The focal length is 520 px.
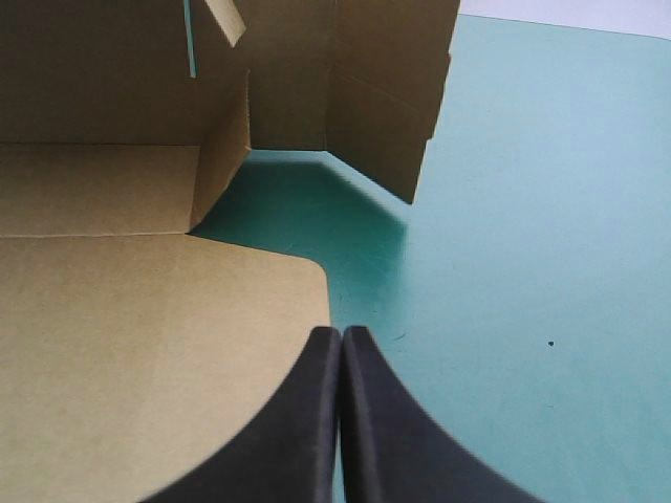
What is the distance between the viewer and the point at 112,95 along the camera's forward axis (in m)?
0.369

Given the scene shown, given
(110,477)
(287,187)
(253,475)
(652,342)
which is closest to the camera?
(253,475)

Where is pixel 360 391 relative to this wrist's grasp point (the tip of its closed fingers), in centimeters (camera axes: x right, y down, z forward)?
(0.3, -0.4, -3.3)

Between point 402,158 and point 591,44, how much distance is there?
1.382ft

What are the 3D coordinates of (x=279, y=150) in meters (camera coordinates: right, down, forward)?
(-0.046, -0.064, 0.432)

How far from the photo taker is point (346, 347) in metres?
0.105

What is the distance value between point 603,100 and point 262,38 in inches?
15.13

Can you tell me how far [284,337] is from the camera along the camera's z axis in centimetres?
30.7

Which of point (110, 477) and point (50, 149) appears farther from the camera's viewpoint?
point (50, 149)

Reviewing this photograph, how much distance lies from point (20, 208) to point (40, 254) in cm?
4.7

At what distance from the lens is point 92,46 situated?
1.108 feet

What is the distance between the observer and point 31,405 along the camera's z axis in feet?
0.876

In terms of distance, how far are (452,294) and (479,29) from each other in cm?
43.8

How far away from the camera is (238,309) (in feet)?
1.048

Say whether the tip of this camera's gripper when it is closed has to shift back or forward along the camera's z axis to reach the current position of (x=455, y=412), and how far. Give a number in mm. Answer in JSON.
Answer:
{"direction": "forward", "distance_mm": 160}

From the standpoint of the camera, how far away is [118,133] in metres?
0.397

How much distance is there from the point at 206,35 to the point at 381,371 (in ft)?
0.980

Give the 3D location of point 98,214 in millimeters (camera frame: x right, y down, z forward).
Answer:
(-166, -9, 366)

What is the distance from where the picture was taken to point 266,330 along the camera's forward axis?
0.309 metres

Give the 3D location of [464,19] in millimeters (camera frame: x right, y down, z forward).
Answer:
(168, -268, 673)

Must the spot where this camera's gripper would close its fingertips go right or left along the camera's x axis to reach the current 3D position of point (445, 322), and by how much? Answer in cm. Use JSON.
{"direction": "right", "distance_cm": 6.8}

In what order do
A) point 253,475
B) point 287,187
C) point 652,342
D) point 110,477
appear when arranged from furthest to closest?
point 287,187
point 652,342
point 110,477
point 253,475

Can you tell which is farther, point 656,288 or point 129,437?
point 656,288

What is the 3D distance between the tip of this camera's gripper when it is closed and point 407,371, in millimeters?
188

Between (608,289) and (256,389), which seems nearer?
(256,389)

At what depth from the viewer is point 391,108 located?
35.2 centimetres

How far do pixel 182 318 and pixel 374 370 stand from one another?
23.8 centimetres
